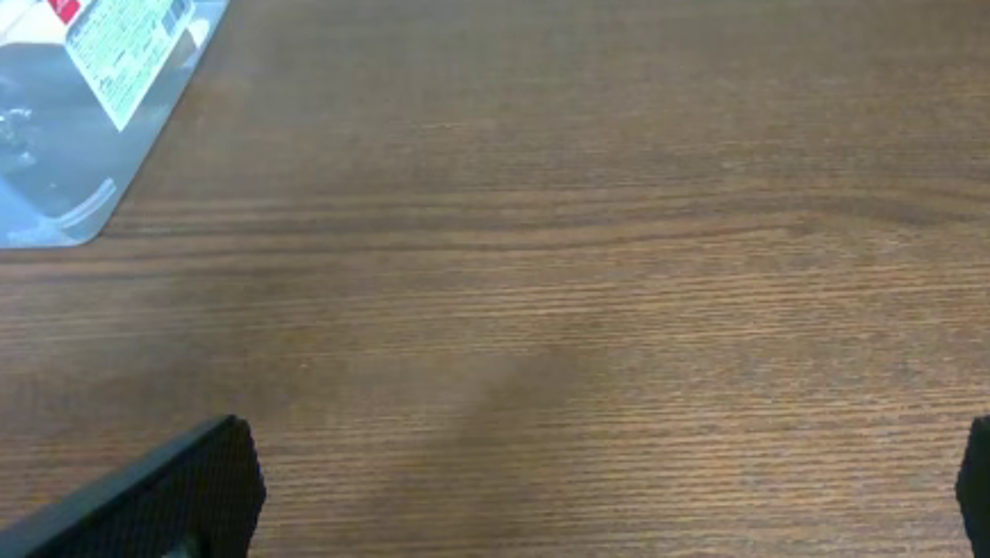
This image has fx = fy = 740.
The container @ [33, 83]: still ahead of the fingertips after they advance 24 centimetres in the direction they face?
No.
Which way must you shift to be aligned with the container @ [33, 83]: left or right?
left
